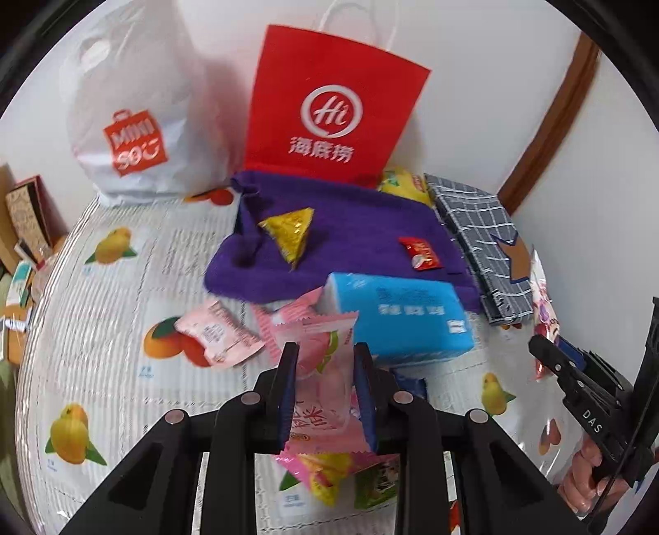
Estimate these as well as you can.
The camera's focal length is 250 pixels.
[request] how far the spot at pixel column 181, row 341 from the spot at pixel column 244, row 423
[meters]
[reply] As the crow flies, the spot at pixel column 181, row 341 to the spot at pixel column 244, row 423 is 0.191 meters.
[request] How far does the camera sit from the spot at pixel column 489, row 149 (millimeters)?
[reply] Looking through the camera, the spot at pixel column 489, row 149 is about 471 millimeters away.
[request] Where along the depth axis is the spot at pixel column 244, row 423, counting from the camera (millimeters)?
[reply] Seen from the camera, the spot at pixel column 244, row 423 lies at a depth of 63 millimeters.
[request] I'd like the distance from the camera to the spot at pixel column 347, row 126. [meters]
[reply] From where the picture was taken, the spot at pixel column 347, row 126 is about 0.317 meters away.
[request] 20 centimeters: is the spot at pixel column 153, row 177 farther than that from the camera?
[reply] Yes.
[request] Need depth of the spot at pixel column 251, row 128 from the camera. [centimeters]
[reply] The spot at pixel column 251, row 128 lies at roughly 30.0 centimeters from the camera.
